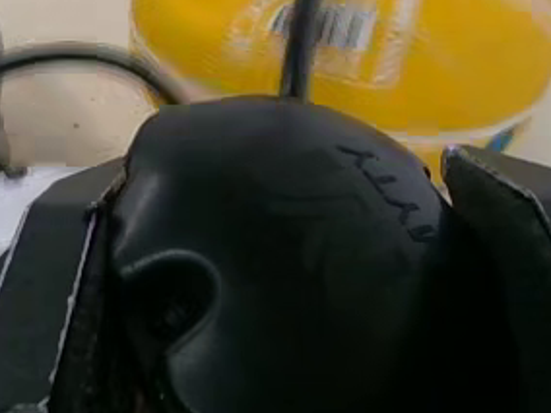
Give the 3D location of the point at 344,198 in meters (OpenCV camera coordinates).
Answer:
(0.007, -0.001, 0.077)

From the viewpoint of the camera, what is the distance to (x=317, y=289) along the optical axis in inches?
2.87

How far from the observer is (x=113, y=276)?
7.3 centimetres

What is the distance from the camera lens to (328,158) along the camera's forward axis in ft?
0.254

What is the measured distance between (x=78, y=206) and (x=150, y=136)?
0.011m

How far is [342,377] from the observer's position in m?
0.070

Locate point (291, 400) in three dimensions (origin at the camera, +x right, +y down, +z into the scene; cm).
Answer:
(0.1, 1.7, 6.9)

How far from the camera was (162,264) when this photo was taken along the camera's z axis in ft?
0.239

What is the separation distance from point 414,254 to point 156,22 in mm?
189

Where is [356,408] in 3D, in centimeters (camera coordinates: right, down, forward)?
(0.7, 1.8, 7.0)

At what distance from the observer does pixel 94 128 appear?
0.327m

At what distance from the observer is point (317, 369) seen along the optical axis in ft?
0.230

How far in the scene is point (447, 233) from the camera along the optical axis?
0.080 meters

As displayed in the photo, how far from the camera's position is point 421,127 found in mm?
234

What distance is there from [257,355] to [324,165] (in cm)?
2.0
